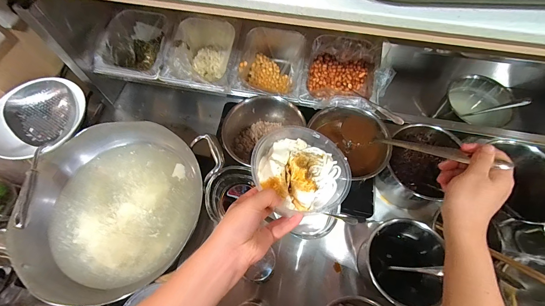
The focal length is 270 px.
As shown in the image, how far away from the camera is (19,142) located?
2.052ft

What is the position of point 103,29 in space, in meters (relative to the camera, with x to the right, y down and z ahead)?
(-0.406, -0.299, 0.646)

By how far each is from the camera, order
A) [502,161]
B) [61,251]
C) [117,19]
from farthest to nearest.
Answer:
[117,19] → [61,251] → [502,161]

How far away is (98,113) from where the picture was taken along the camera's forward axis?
71.9 cm

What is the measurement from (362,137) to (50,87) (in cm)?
74.8

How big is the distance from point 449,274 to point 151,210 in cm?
53.5

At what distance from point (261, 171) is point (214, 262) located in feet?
0.505

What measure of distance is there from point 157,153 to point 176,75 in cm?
18.6

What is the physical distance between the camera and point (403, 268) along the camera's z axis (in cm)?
48.8

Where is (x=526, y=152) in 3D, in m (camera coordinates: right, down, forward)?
(0.453, -0.001, 0.478)

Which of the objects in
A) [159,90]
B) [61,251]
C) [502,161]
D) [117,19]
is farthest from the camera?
[159,90]

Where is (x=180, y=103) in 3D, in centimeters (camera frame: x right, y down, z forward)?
(-27.0, -14.6, 79.1)

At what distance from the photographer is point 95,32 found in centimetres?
63.6

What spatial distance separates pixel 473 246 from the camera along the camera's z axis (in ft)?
0.942

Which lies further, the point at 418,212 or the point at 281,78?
the point at 281,78

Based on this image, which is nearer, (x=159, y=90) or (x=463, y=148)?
(x=463, y=148)

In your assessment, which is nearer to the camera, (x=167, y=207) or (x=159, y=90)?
(x=167, y=207)

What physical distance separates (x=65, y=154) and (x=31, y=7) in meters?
0.289

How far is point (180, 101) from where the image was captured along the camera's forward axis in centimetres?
78.7

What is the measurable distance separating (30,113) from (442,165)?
2.878 feet

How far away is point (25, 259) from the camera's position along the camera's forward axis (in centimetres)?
49.6

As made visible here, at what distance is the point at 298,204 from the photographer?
0.373 m

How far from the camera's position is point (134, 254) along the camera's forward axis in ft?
1.760
